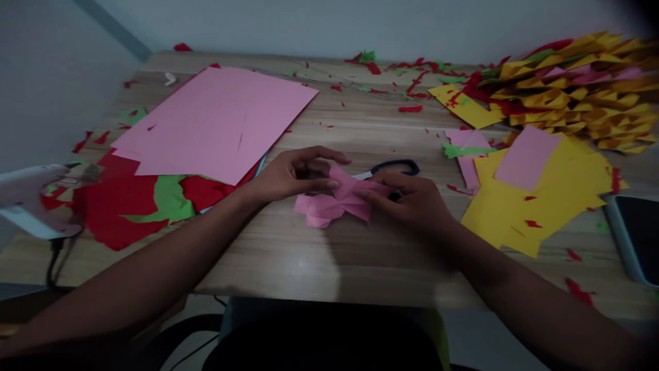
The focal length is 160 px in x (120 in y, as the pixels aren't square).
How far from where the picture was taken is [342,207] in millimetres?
207

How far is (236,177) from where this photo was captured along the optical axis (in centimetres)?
24.5

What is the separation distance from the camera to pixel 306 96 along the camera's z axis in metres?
0.31

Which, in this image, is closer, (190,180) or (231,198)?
(231,198)

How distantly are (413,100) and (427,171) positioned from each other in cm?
20.0

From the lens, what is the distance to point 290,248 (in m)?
0.22

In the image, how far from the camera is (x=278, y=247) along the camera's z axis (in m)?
0.22

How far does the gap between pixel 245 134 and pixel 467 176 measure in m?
0.38

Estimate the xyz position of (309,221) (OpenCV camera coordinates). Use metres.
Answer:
(-0.028, 0.069, 0.222)

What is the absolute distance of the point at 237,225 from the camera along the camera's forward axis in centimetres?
20.7

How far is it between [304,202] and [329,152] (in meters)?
0.09

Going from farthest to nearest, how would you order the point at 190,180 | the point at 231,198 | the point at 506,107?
1. the point at 506,107
2. the point at 190,180
3. the point at 231,198

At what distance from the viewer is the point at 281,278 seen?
20.9 centimetres

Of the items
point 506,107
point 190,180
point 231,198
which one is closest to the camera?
point 231,198

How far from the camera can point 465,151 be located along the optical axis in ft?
0.90

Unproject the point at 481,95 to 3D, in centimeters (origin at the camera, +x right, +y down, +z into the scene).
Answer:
(30.6, -23.5, 32.4)

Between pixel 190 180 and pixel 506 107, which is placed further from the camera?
pixel 506 107

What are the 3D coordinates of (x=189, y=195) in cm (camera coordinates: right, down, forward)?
(-20.7, 2.4, 23.9)

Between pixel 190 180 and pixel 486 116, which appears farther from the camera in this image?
pixel 486 116

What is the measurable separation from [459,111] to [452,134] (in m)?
0.07

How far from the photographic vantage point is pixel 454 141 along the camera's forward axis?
285mm

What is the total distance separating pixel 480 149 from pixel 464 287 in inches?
10.93

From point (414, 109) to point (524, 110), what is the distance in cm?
19.0
